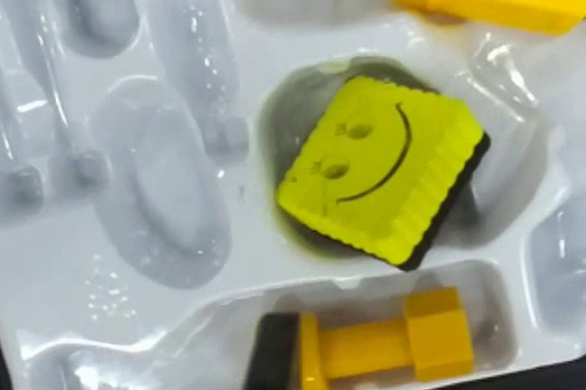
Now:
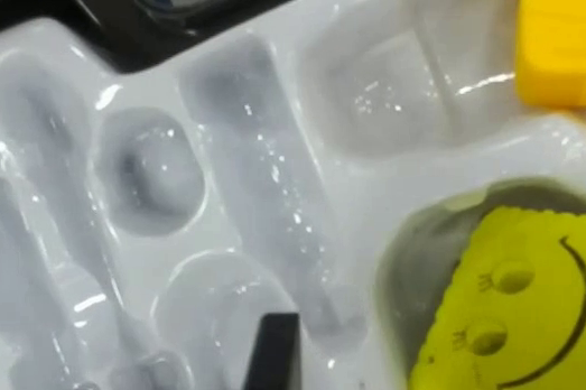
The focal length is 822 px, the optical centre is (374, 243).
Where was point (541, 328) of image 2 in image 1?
[372, 164]
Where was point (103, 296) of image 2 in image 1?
[46, 100]
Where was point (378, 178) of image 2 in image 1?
[271, 40]
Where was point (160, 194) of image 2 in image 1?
[100, 26]
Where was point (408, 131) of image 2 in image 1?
[298, 8]
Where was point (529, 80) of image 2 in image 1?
out of view
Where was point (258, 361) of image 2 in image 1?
on the gripper
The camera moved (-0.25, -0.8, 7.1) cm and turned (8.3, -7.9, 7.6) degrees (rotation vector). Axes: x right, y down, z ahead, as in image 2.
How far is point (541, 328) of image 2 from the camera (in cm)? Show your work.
Match in image 1: (372, 164)
Lens distortion: small
Without the rotation = (372, 164) rotated by (-8.3, 7.9, -7.6) degrees = (483, 276)
Disparity in x = 483 - 541 = -58 px
Pixels from centre = 483 - 374 = 109 px
Depth = (focal length · move right - pixels from centre · move ahead) / disparity = (822 · (-0.25) - 109 · 7.1) / (-58) = (-205.5 - 773.9) / (-58) = -979.4 / (-58) = 16.9 cm
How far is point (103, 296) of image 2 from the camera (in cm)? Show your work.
Match in image 1: (46, 100)
Lens distortion: small
Without the rotation = (46, 100) rotated by (-8.3, 7.9, -7.6) degrees = (167, 259)
Disparity in x = 167 - 103 = 64 px
Pixels from centre = 167 - 374 = -207 px
Depth = (focal length · move right - pixels from centre · move ahead) / disparity = (822 · (-0.25) - (-207) · 7.1) / 64 = (-205.5 - (-1469.7)) / 64 = 1264.2 / 64 = 19.8 cm
